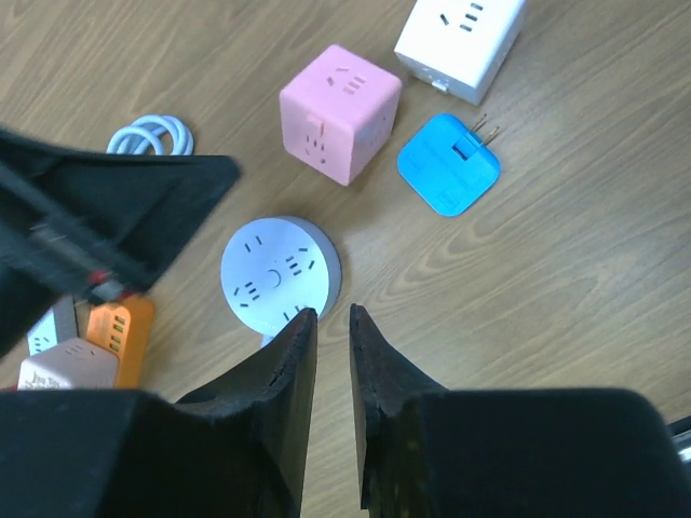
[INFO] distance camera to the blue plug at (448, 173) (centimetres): 31
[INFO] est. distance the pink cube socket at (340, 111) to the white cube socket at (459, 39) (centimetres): 8
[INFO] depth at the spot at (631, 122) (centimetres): 28
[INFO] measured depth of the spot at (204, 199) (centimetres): 21
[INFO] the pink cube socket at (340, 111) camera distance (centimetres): 26
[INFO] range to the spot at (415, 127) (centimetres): 33
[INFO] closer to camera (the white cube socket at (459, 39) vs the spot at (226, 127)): white cube socket at (459, 39)
